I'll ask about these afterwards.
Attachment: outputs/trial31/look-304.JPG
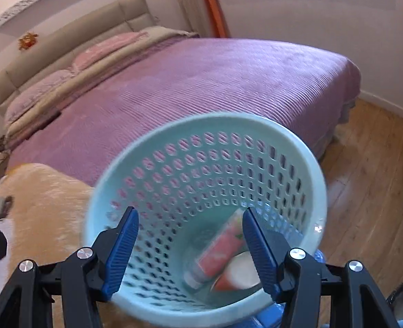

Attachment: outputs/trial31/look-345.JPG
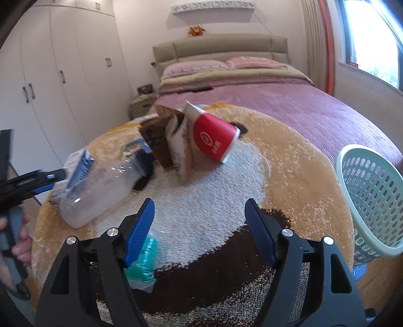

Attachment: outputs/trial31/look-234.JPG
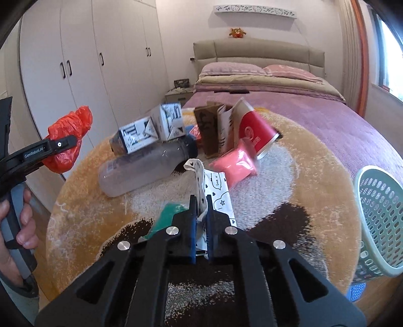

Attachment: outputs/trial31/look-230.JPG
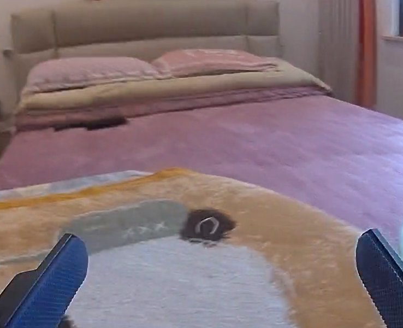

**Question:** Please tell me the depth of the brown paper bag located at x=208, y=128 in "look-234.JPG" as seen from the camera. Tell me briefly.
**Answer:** Maybe 21.9cm.

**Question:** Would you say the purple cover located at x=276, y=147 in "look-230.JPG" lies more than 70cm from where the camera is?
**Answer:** Yes

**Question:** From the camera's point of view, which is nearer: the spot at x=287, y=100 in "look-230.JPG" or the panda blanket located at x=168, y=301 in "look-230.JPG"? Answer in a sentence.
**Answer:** That's the panda blanket located at x=168, y=301 in "look-230.JPG".

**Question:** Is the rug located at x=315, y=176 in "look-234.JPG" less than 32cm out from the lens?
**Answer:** Yes

